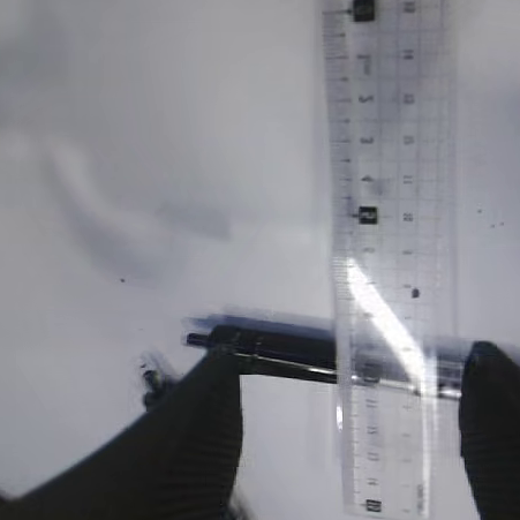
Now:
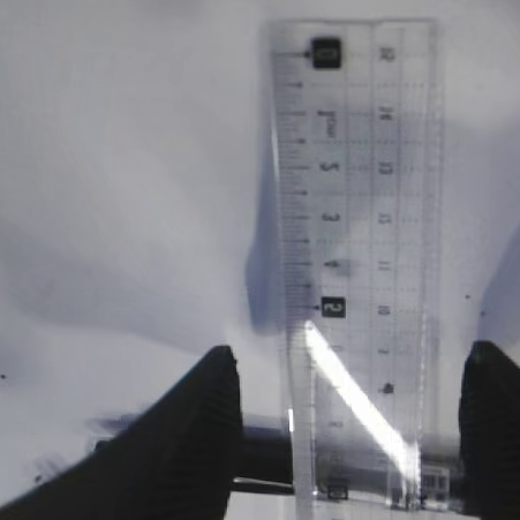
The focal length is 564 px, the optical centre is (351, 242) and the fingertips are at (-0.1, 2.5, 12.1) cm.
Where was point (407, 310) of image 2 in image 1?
[426, 217]
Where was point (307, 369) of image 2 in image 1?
[347, 268]
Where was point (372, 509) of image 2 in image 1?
[399, 393]
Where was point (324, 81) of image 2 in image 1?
[362, 31]
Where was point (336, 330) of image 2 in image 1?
[370, 235]
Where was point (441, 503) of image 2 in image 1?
[456, 390]
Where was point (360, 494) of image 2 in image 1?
[389, 380]
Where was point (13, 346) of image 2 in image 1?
[131, 253]
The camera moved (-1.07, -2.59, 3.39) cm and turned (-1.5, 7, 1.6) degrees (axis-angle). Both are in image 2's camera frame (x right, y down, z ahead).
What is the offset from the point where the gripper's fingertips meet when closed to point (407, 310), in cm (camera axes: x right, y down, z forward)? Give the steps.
In image 1: (426, 217)
Lens distortion: small
With the camera's turn undone = (426, 217) rotated by (1.5, -7, -1.6) degrees = (356, 201)
Parallax in y = 201 − 310 = -109 px
Pixels from centre = 201 − 242 = -41 px
Depth = (focal length × move down − pixels from centre × move ahead) / parallax = (564 × (-2.59) − (-41) × 3.39) / (-109) = (-1460.76 − (-138.99)) / (-109) = -1321.77 / (-109) = 12.1 cm
Right of the camera = (x − centre x) × depth / focal length = (407 − 351) × 12.1 / 564 = 1.2 cm
Down from the camera = (y − centre y) × depth / focal length = (310 − 242) × 12.1 / 564 = 1.5 cm
From the fingertips = (right, down, depth) − fingertips = (1.2, 1.5, 12.1) − (-0.1, 2.5, 12.1) = (1.3, -1.0, 0.0) cm
Would the fingertips close on that exact spot? yes
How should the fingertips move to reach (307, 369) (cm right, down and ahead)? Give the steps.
In image 1: (347, 268)
Lens distortion: small
With the camera's turn undone = (347, 268) rotated by (1.5, -7, -1.6) degrees = (278, 254)
Parallax in y = 254 − 369 = -115 px
Pixels from centre = 254 − 242 = 12 px
Depth = (focal length × move down − pixels from centre × move ahead) / parallax = (564 × (-2.59) − 12 × 3.39) / (-115) = (-1460.76 − 40.68) / (-115) = -1501.44 / (-115) = 13.1 cm
Right of the camera = (x − centre x) × depth / focal length = (307 − 351) × 13.1 / 564 = -1.0 cm
Down from the camera = (y − centre y) × depth / focal length = (369 − 242) × 13.1 / 564 = 2.9 cm
From the fingertips = (right, down, depth) − fingertips = (-1.0, 2.9, 13.1) − (-0.1, 2.5, 12.1) = (-0.9, 0.4, 1.0) cm
Would the fingertips close on that exact spot? maybe
